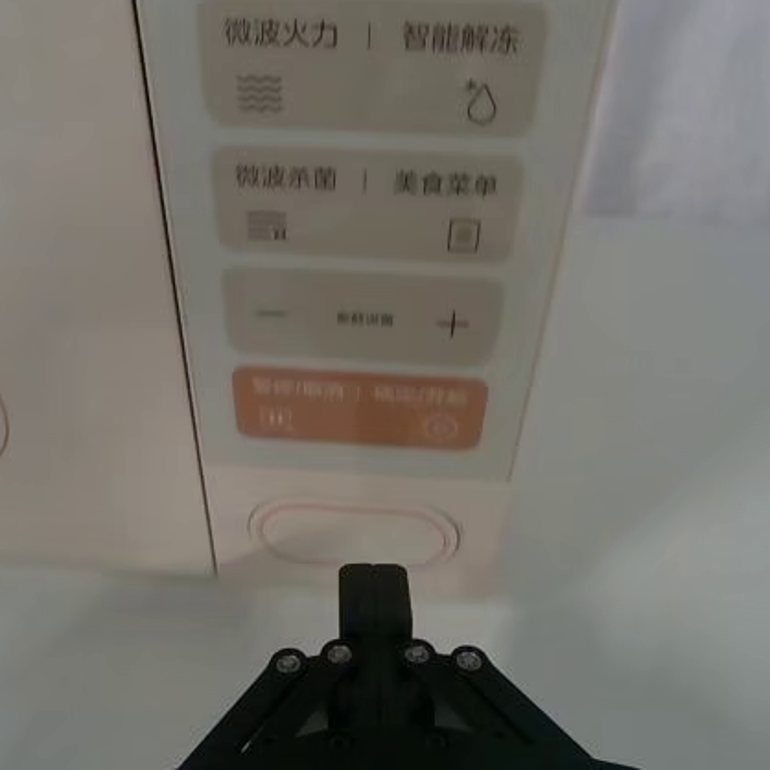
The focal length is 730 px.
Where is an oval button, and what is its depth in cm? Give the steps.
Pixel: (303, 531)
Endpoints: (251, 528), (457, 542)
Apparent size = √((457 - 251)² + (542 - 528)²) = 206 px
Actual size ≈ 5.7 cm
Depth = focal length · actual size / apparent size = 730 · 5.7 / 206 = 20.2 cm
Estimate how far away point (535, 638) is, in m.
0.22
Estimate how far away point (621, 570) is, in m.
0.24
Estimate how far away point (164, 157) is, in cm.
13.8
